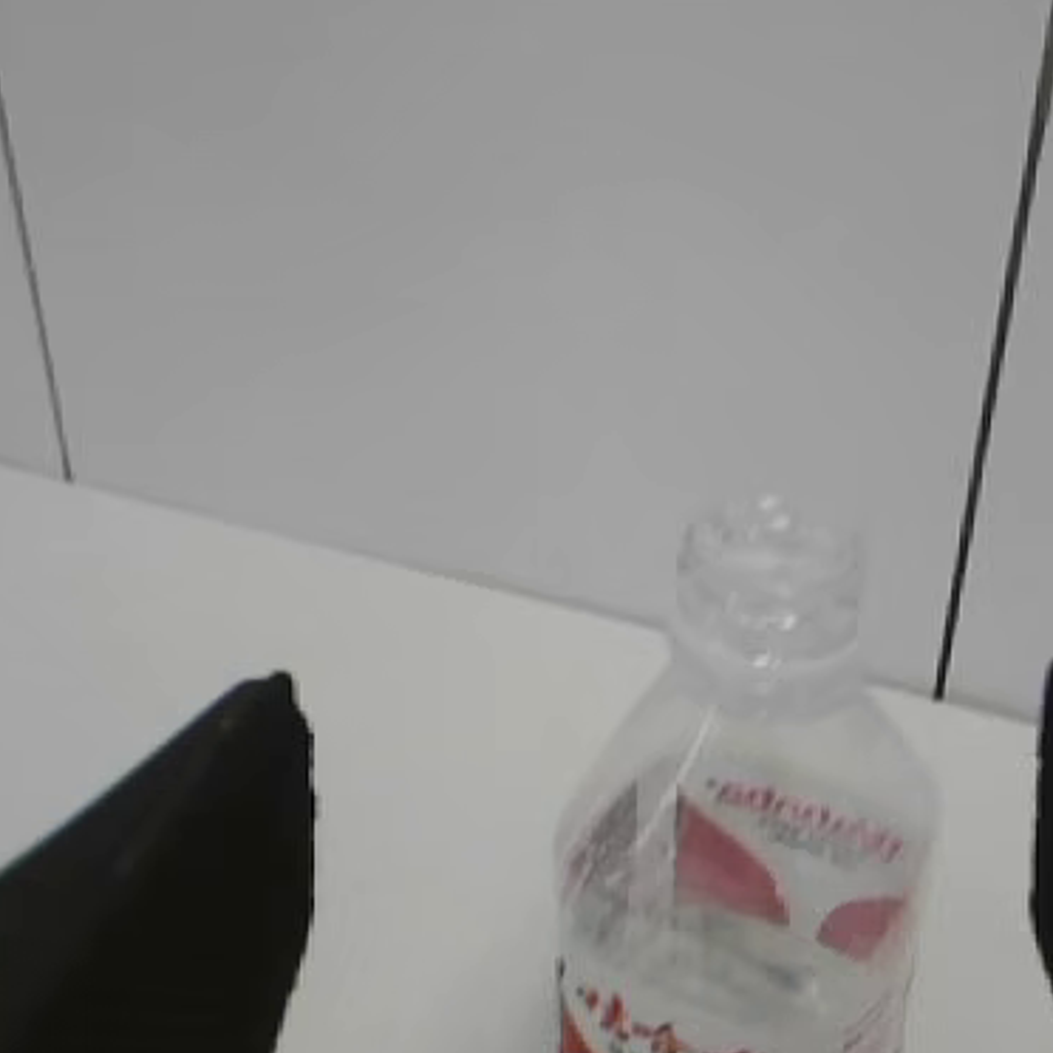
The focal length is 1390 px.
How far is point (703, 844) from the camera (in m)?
0.22
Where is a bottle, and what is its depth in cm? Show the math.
Position in the image: (734, 921)
Opposite edges: (556, 850), (929, 850)
Apparent span = 929 - 556 = 373 px
Physical span ≈ 6.3 cm
Depth = focal length * physical span / apparent span = 1390 * 6.3 / 373 = 23.5 cm
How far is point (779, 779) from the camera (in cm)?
22.0
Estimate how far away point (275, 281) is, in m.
0.55
